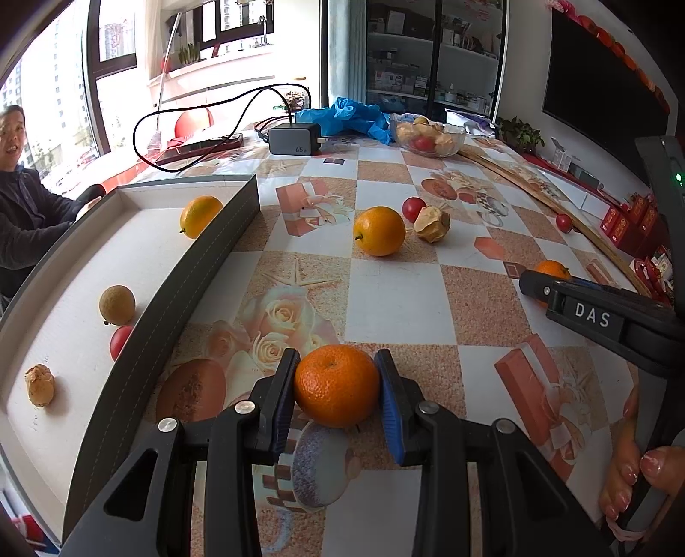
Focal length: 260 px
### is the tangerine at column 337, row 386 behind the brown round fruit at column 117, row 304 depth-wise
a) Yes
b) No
b) No

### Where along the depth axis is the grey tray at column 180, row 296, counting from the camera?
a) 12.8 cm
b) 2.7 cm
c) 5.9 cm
a) 12.8 cm

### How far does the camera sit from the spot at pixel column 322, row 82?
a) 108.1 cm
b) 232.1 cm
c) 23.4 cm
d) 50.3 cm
a) 108.1 cm

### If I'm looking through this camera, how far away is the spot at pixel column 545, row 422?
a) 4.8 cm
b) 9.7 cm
b) 9.7 cm

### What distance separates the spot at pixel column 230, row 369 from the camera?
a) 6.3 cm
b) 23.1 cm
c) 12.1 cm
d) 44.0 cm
c) 12.1 cm

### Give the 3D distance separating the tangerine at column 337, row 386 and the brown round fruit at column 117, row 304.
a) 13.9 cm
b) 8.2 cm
a) 13.9 cm

